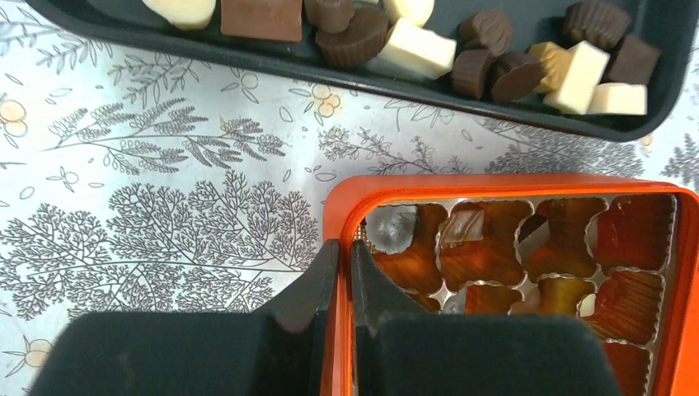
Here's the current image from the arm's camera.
In the actual world, point [521, 62] is how far from point [192, 70] (cm)?
Answer:
16.6
Tell me if the orange chocolate box at [494, 186] is beyond 8.8 cm from the camera. Write 1 for yes and 0 for no. Don't guess: give "NOT_FOUND" if it isn't shown.
Answer:
1
how far point [204, 70] from point [629, 200]
I need it in cm.
Answer:
23.5
